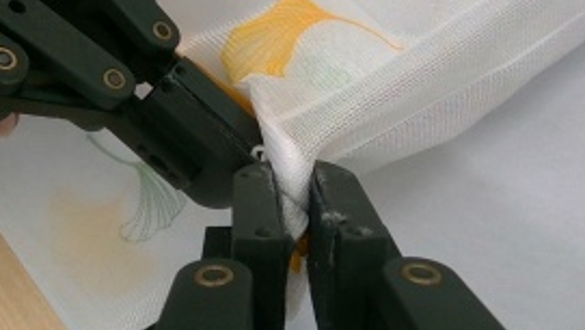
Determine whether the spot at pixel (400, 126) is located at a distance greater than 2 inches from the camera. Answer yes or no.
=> yes
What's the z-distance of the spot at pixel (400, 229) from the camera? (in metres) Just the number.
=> 0.150
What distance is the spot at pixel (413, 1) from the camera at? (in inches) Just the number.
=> 7.1
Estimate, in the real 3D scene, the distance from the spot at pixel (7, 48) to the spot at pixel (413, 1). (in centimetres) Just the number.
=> 14.1
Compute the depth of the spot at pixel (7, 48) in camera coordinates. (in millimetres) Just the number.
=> 92
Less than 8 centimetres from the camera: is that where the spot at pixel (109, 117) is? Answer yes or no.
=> no
